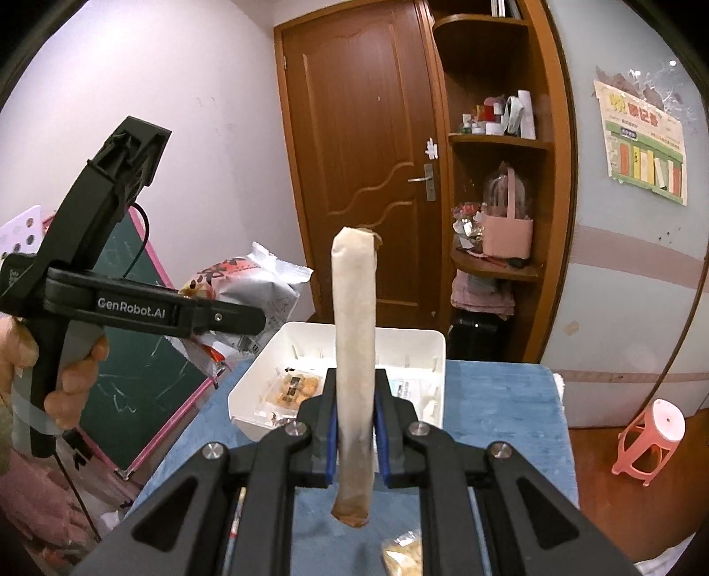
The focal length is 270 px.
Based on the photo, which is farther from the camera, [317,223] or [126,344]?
[317,223]

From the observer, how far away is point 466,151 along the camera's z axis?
104.5cm

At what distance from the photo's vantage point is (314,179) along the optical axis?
142.7cm

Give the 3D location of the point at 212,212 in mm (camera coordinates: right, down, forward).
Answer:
(-600, -391, 985)

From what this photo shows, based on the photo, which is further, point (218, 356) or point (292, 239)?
point (292, 239)

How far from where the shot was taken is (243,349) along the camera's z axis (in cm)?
17.3

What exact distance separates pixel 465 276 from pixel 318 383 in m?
0.985

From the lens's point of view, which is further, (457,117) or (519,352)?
(457,117)

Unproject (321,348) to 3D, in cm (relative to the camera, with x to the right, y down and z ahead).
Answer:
(-6.7, 8.7, 54.5)

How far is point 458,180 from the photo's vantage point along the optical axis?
44.66 inches

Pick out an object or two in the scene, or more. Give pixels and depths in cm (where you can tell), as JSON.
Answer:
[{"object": "tan paper snack bag", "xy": [355, 355], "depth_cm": 8.4}, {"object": "white divided bin", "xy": [426, 346], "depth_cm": 47.3}, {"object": "green chalkboard", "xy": [133, 355], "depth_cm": 53.1}, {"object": "pink stool", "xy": [652, 439]}]

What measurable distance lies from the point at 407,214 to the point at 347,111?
0.650 metres

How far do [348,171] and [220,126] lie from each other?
718 mm

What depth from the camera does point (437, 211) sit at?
1277 mm

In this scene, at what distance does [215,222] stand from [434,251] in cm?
109.2

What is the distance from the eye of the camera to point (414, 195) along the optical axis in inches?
50.30

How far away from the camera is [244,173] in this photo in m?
1.102

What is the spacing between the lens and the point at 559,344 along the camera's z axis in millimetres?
729
